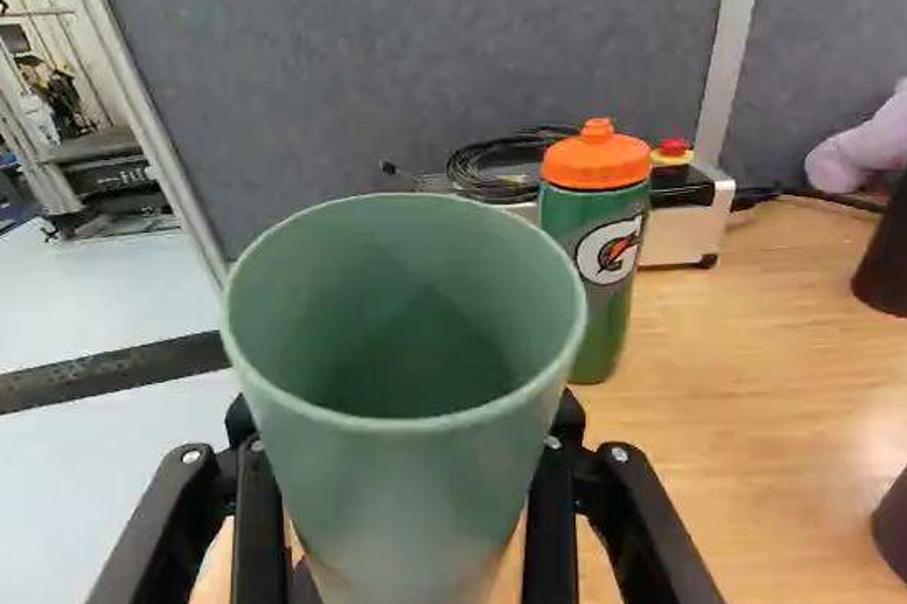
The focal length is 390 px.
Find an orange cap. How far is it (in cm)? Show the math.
Location: (601, 157)
Edge pixels: (595, 119), (595, 188)
Size in pixels = 188 - 119 = 69 px
Physical size ≈ 4.7 cm
Depth = focal length · physical size / size in pixels = 390 · 4.7 / 69 = 26.6 cm
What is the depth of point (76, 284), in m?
2.210
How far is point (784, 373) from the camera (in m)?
0.322
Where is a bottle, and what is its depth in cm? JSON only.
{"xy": [594, 202], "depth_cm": 25.3}
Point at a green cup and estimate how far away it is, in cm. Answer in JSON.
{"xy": [403, 329], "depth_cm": 13.0}
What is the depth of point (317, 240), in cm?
10.5
